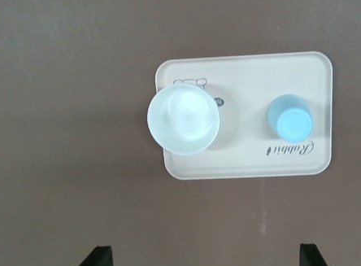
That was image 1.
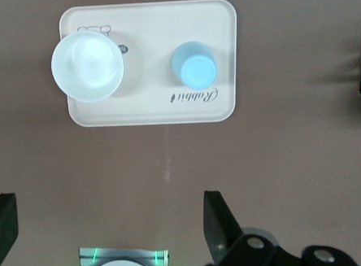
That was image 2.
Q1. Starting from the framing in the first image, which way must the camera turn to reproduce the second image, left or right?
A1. right

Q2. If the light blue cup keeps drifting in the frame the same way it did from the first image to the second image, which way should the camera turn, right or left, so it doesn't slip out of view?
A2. left

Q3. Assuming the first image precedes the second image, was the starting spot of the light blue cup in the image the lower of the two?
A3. yes

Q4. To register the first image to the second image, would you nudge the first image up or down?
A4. up

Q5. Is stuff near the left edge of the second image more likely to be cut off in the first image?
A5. no

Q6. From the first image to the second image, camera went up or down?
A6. down

